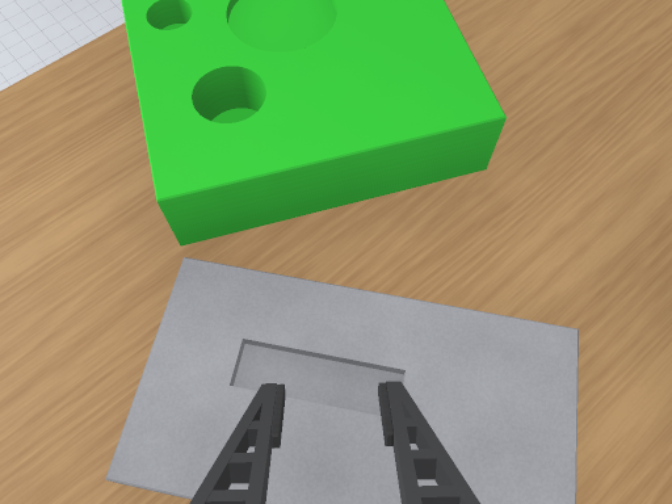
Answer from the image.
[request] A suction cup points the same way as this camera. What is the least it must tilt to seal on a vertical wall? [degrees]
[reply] approximately 63 degrees
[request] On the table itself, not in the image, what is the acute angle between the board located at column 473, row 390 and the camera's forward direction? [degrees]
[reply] approximately 78 degrees
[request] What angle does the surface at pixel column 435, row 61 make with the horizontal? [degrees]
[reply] approximately 0 degrees
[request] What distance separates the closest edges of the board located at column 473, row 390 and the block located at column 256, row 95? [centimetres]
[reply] approximately 1 cm
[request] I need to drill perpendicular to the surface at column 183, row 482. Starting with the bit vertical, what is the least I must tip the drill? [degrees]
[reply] approximately 0 degrees
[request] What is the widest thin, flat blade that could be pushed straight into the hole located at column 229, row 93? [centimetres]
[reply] approximately 2 cm
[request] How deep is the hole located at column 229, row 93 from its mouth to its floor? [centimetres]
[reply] approximately 2 cm
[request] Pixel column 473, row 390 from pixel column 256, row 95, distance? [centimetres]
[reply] approximately 12 cm
